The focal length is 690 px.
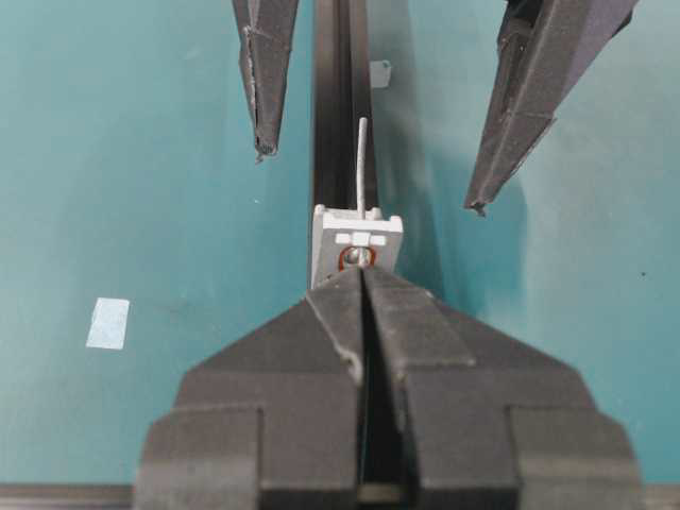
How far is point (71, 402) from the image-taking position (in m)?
0.19

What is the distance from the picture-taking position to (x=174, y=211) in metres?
0.24

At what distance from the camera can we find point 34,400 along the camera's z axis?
192mm

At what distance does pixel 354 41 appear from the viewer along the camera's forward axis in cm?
24.4

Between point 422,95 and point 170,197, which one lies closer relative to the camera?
point 170,197

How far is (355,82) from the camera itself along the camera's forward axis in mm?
232

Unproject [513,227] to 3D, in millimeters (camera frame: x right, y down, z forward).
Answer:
(65, -14, 252)

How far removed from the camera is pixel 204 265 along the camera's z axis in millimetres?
226

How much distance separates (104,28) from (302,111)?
9.5cm

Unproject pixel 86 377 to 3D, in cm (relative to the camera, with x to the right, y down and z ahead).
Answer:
(-7.1, 3.2, 19.8)

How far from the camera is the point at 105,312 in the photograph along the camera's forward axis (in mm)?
211

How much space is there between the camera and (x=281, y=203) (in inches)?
9.67

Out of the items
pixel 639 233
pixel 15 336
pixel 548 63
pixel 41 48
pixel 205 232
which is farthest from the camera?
pixel 41 48

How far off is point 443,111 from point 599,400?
0.13m

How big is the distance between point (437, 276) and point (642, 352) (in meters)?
0.07

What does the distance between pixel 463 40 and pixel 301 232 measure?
141 millimetres

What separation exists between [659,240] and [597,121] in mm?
65

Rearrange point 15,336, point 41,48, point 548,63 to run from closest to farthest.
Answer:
point 548,63 < point 15,336 < point 41,48

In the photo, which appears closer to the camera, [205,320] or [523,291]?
[205,320]

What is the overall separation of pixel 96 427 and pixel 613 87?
0.26 m

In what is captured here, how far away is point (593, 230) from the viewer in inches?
10.06

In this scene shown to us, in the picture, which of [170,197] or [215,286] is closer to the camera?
[215,286]

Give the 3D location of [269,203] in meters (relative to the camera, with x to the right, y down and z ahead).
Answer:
(-0.024, -0.022, 0.245)
